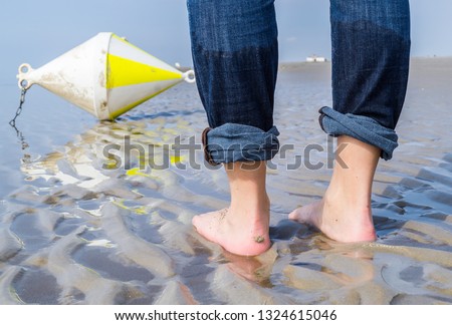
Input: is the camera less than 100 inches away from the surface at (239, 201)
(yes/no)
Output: yes
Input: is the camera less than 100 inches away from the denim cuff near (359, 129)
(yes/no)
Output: yes
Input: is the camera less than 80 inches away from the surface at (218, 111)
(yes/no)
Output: yes
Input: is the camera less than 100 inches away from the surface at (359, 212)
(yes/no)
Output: yes
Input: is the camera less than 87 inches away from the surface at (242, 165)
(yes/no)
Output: yes
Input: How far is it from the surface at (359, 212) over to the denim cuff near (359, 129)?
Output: 0.185 meters
